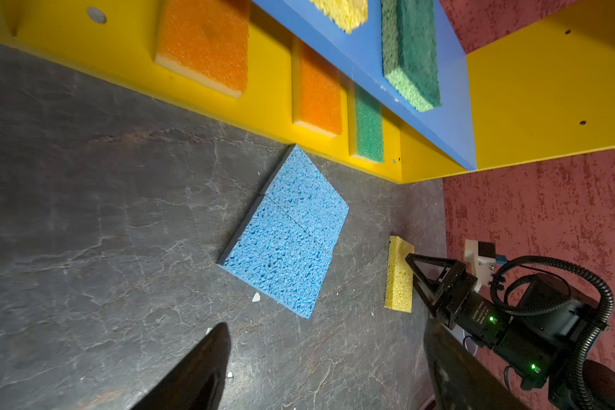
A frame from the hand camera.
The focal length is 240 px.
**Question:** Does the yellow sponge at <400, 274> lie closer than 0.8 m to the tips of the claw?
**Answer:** yes

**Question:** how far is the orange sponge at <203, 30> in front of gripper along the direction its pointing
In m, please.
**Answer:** 0.174

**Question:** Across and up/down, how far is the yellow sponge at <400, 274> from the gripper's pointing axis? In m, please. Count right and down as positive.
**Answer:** (0.140, 0.224)

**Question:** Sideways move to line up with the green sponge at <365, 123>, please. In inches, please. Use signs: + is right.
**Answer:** 2.6

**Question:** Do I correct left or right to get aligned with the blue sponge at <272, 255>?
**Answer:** left

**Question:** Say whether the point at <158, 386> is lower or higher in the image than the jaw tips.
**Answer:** lower

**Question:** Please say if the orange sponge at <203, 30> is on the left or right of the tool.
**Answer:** left

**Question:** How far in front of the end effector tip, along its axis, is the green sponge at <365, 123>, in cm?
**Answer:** 31.6

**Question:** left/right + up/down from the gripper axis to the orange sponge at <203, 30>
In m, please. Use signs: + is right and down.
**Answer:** (-0.101, -0.118)

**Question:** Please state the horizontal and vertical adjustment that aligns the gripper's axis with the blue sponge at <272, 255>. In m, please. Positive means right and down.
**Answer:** (-0.054, 0.069)

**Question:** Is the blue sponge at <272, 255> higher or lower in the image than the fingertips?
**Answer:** higher

